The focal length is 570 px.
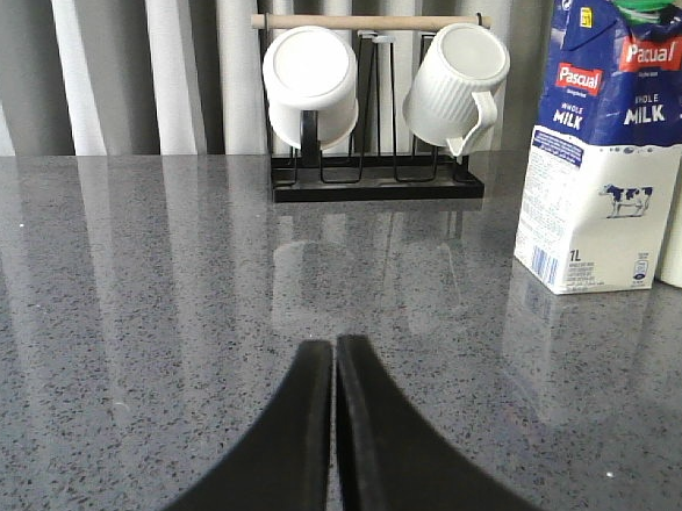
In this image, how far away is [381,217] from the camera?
1.786 ft

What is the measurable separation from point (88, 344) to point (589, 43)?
36.0 centimetres

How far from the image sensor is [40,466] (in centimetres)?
25.8

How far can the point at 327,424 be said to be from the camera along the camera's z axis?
0.281 feet

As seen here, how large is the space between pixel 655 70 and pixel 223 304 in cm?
30.9

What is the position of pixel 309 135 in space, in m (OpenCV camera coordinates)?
(-0.030, -0.113, 0.532)

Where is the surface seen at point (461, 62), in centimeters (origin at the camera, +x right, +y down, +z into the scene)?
(11.1, -17.8, 51.8)

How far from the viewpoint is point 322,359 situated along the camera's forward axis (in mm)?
101

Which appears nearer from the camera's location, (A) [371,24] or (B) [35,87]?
(A) [371,24]

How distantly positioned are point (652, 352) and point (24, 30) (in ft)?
2.432

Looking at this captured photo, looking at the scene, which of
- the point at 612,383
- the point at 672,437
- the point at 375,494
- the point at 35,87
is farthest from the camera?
the point at 35,87

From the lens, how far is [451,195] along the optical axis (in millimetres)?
597

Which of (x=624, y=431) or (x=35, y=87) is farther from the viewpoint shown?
(x=35, y=87)

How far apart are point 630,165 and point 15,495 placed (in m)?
0.373

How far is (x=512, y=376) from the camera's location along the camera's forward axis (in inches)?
12.55

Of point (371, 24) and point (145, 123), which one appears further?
point (145, 123)

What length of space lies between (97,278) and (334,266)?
17.5 cm

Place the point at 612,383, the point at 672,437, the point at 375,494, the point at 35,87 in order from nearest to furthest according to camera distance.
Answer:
the point at 375,494, the point at 672,437, the point at 612,383, the point at 35,87

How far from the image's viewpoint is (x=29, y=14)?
686mm

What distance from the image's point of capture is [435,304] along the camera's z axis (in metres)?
0.390

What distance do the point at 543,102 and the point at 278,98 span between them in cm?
22.8

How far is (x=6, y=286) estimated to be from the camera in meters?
0.411

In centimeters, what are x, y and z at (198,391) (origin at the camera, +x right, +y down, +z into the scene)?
(-7.5, 7.2, 30.5)
